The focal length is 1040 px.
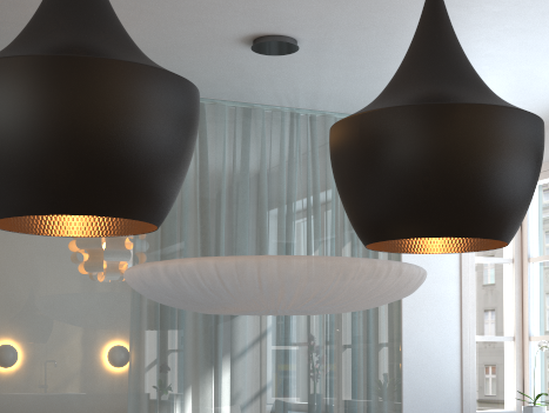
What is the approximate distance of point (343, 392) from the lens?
6.42 metres

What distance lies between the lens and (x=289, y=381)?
6284 mm

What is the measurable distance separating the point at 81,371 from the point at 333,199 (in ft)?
6.28

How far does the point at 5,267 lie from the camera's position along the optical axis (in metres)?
5.72

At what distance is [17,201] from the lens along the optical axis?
160 cm

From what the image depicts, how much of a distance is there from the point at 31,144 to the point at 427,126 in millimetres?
684

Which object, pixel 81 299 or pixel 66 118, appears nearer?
pixel 66 118

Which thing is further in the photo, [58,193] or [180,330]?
[180,330]

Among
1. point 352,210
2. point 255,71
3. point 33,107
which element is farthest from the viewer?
point 255,71

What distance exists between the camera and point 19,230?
1.81m

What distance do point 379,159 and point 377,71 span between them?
3971 mm

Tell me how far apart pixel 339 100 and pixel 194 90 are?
472cm

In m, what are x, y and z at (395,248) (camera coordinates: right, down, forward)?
(0.25, 0.09, 2.13)

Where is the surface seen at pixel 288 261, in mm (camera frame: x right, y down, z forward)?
(59, 233, 4364)

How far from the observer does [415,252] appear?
2.14 meters

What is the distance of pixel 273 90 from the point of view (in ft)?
20.2

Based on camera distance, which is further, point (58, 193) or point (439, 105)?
point (439, 105)

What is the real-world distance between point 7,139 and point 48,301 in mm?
4340

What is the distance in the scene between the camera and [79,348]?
581 cm

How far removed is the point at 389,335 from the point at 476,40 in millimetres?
2142

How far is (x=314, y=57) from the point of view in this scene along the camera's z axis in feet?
18.1

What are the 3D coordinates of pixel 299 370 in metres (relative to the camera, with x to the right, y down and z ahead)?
(0.15, 1.00, 6.32)

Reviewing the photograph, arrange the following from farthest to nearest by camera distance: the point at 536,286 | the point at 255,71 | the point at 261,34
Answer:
the point at 536,286
the point at 255,71
the point at 261,34
